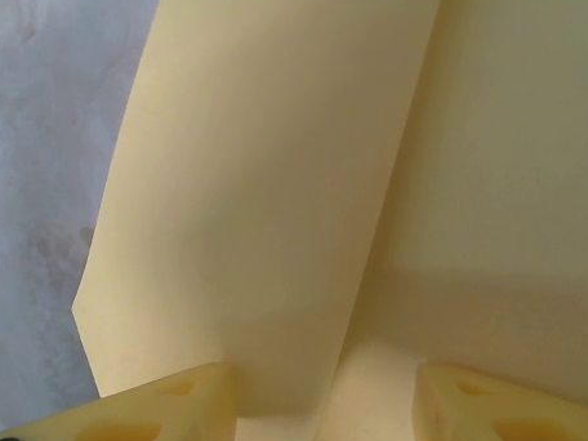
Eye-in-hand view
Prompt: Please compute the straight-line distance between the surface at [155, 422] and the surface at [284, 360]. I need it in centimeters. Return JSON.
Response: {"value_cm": 3.6}

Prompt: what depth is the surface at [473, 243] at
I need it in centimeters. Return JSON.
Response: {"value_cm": 8.2}

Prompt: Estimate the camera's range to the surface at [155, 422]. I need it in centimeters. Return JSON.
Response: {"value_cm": 7.2}

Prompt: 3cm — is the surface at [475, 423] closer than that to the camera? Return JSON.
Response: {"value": false}

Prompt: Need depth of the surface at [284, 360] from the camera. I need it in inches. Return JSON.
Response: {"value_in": 4.1}

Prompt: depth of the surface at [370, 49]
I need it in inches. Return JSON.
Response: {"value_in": 3.2}

